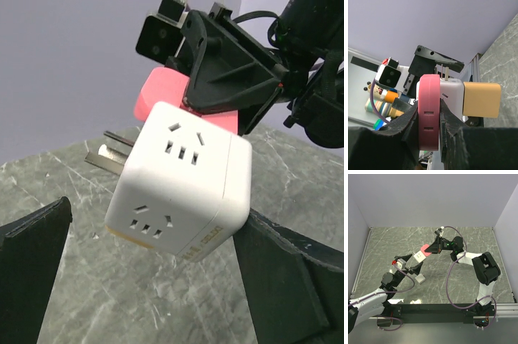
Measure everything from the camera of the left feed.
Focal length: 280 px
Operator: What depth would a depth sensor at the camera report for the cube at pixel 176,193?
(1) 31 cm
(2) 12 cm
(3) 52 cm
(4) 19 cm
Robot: (2) 12 cm
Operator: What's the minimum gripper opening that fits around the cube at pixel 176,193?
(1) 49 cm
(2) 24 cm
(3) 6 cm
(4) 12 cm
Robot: (3) 6 cm
